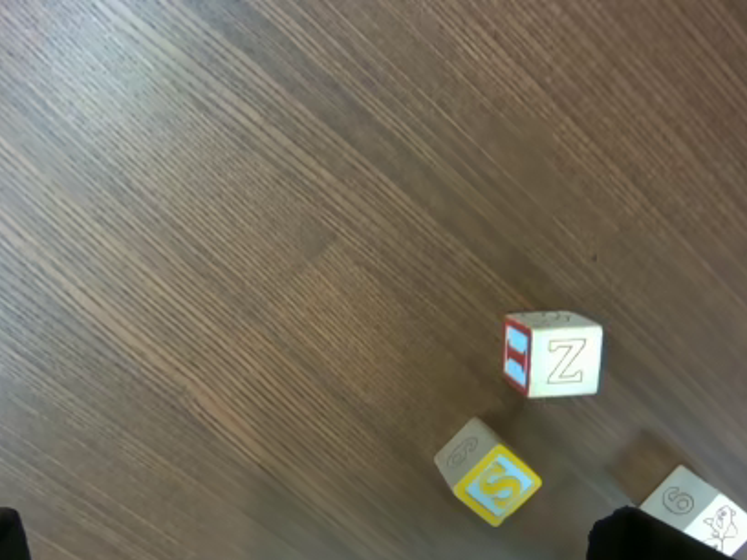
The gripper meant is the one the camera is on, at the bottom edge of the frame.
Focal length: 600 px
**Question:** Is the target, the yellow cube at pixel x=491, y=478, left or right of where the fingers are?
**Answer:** Right.

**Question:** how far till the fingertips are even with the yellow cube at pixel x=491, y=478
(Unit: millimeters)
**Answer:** About 129 millimeters.

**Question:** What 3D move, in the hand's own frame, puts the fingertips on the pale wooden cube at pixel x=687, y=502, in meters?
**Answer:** 0.172 meters to the right, 0.122 meters down, 0.143 meters forward.

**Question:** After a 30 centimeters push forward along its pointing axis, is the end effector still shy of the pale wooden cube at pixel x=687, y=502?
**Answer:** No.

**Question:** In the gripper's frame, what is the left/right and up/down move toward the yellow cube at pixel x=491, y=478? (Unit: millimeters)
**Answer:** 73 millimeters to the right, 96 millimeters down.

